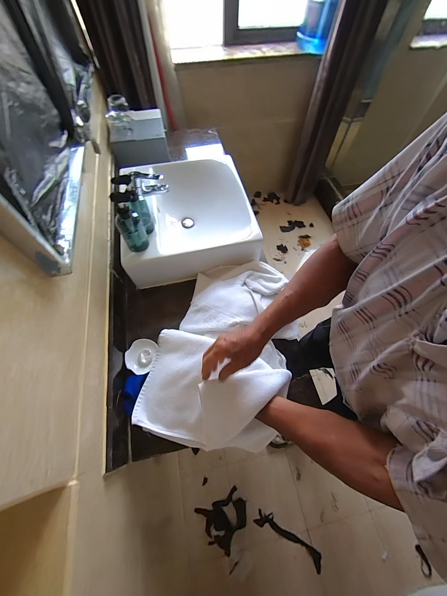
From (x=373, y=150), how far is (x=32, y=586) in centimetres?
271.2

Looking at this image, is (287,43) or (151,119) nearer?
(151,119)

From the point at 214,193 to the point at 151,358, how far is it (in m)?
0.654

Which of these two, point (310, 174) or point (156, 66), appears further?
point (310, 174)

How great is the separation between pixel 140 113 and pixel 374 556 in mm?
2304

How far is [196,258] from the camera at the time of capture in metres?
0.713

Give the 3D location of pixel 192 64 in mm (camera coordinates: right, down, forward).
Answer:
(-157, -1186, 1143)

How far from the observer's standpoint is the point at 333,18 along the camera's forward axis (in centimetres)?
118.5

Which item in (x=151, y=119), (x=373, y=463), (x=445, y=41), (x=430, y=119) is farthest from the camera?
(x=430, y=119)

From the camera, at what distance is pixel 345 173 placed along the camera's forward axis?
1.982 m

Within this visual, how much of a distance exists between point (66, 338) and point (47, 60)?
0.615 m

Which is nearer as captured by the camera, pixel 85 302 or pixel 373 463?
pixel 373 463

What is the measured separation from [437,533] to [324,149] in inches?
86.35

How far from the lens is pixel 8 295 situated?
1.050ft

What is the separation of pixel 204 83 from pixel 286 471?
7.152 feet

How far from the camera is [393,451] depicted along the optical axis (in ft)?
1.010

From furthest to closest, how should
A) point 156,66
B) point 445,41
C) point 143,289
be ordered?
point 445,41, point 156,66, point 143,289

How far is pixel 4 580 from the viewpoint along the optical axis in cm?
33.2

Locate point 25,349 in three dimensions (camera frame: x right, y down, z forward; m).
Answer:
(-0.297, 0.077, 0.336)

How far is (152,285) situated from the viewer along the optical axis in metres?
0.782

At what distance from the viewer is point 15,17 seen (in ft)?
1.351

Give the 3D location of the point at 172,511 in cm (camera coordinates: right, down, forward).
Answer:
(-25.4, 106.5, 112.0)

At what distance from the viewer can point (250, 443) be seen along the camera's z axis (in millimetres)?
582
